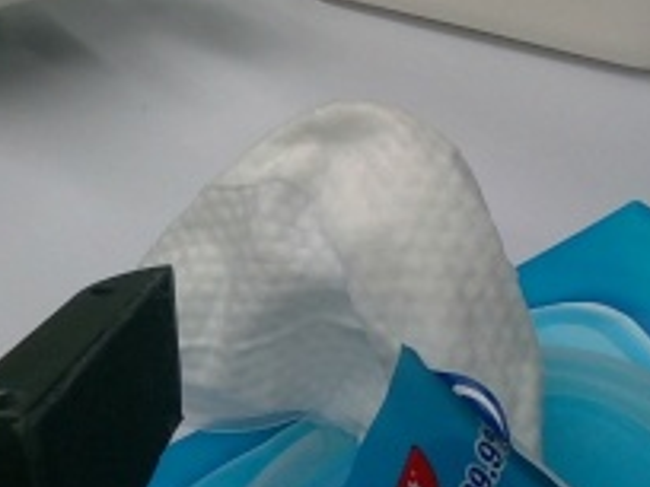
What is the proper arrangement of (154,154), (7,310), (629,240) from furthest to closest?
1. (154,154)
2. (7,310)
3. (629,240)

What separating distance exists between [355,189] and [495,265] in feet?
0.087

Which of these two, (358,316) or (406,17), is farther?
(406,17)

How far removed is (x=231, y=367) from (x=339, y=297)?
0.026 meters

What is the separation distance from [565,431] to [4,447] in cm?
10.8

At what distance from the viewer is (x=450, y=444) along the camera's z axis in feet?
0.344

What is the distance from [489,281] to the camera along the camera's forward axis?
0.370 feet

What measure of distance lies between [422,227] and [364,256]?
0.010 m

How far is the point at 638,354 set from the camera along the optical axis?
0.483 ft

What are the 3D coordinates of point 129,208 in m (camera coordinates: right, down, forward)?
(-0.083, -0.015, 0.303)

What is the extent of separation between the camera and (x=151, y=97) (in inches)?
14.37

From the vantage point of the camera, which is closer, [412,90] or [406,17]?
[412,90]

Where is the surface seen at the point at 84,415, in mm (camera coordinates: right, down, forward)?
(-24, 17, 71)

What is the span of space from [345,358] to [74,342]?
0.206 ft

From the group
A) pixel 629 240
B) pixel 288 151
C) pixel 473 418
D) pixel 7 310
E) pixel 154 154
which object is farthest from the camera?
pixel 154 154

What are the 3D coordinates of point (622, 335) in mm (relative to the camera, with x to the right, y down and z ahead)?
(67, 21, 151)

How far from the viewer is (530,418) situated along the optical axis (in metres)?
0.114

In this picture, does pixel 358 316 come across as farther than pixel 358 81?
No

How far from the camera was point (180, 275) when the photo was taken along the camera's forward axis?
13.4cm

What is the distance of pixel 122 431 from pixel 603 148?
0.267 meters

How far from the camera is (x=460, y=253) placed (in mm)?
112

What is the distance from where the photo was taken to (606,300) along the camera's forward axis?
0.160 meters

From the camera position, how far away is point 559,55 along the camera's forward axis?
1.149 ft
